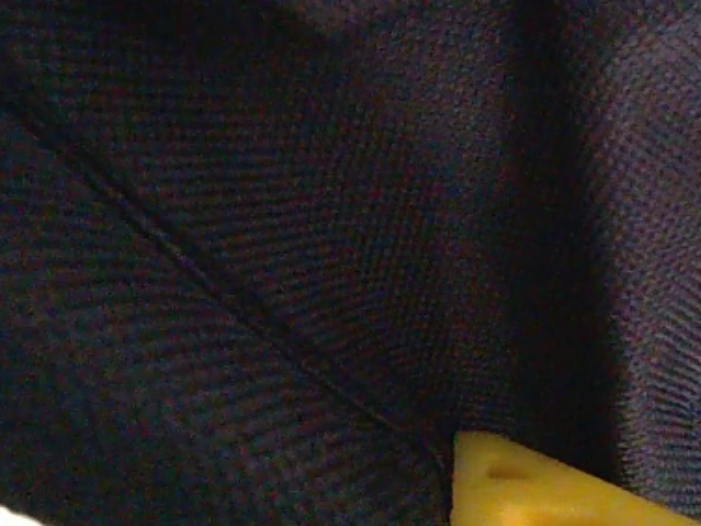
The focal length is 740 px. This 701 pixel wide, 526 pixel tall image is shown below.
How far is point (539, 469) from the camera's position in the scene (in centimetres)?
8.0

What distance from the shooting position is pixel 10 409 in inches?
2.14

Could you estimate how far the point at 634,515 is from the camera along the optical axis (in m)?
0.069

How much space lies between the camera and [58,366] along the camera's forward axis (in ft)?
0.182

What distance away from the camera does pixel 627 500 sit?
72 millimetres
